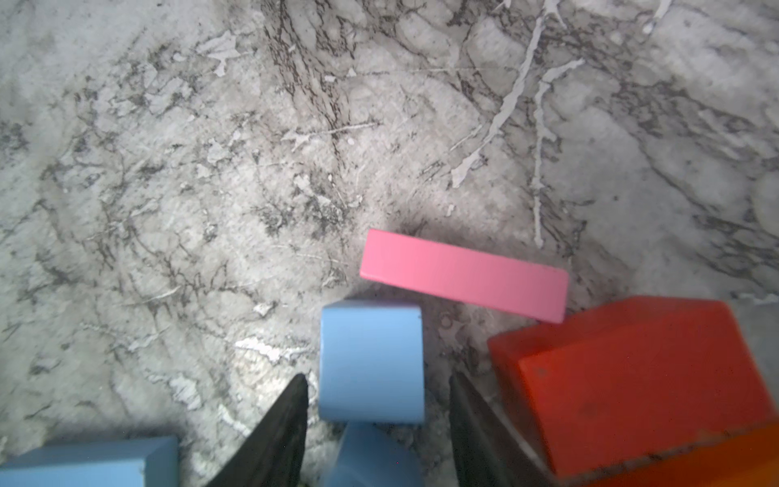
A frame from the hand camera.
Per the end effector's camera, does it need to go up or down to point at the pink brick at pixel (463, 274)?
up
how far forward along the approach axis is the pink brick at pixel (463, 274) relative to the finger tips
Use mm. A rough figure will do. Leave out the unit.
7
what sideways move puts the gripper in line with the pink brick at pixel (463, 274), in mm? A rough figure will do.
25 to the right
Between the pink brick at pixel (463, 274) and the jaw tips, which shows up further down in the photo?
the jaw tips
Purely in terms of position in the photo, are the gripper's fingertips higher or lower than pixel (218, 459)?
higher
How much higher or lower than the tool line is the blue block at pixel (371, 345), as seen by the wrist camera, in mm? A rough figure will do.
25 up
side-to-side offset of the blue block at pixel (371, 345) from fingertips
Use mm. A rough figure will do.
3 to the left
